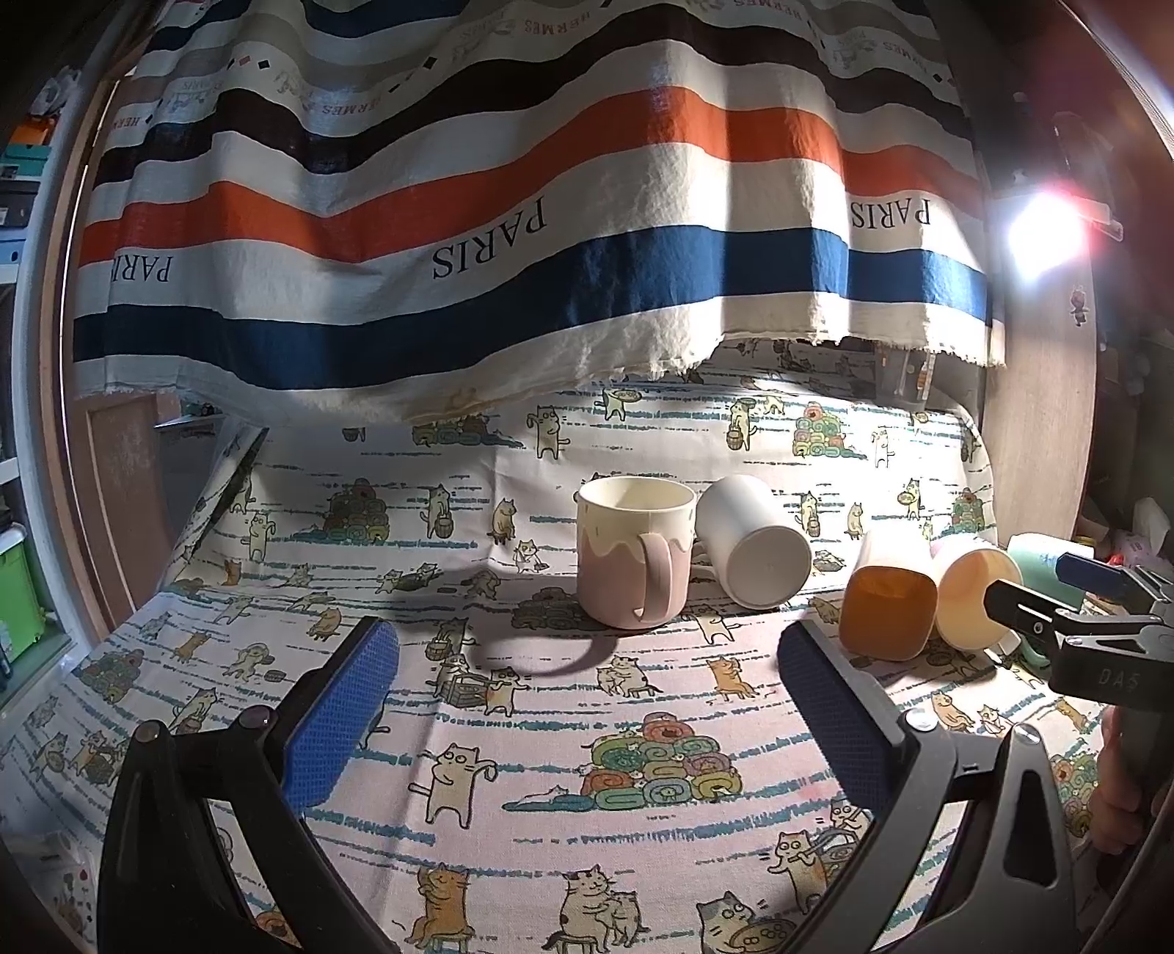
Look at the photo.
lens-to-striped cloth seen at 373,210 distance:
34 centimeters
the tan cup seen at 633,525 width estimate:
8 centimeters
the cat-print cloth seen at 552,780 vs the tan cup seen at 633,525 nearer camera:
The cat-print cloth
